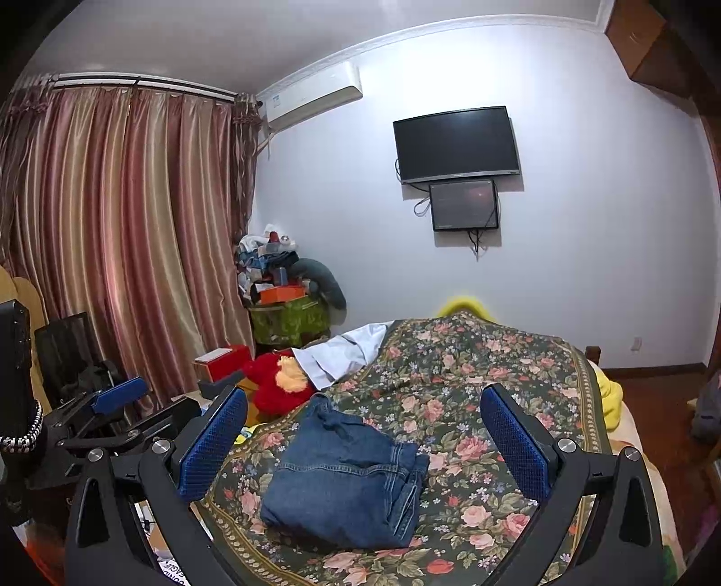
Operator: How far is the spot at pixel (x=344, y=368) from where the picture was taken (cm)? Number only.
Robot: 89
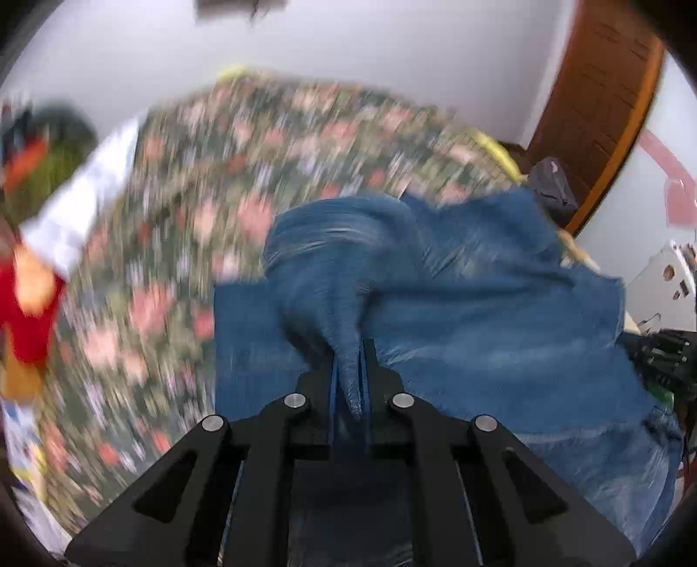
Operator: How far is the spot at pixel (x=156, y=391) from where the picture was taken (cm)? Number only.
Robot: 20
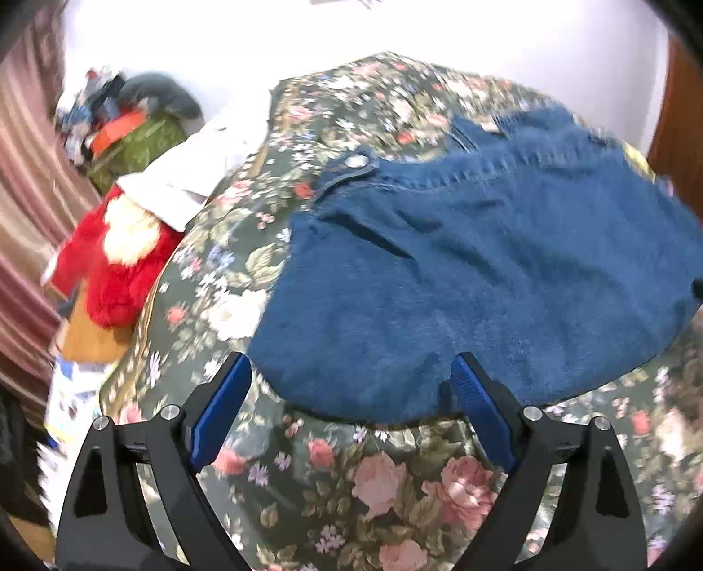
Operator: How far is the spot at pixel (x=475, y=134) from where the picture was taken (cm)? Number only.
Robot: 25
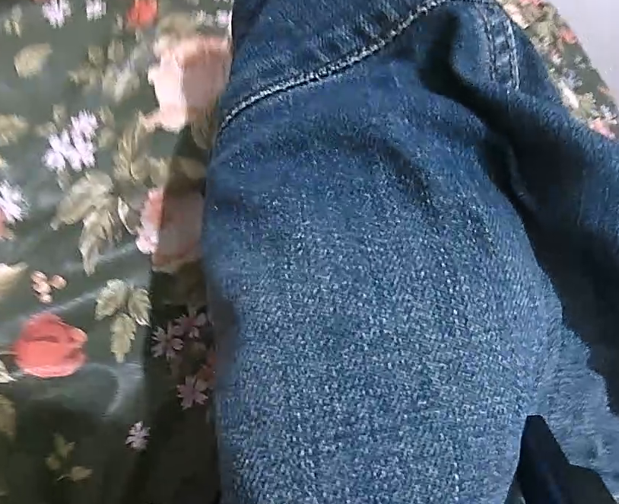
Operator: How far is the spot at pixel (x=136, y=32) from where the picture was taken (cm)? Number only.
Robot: 20
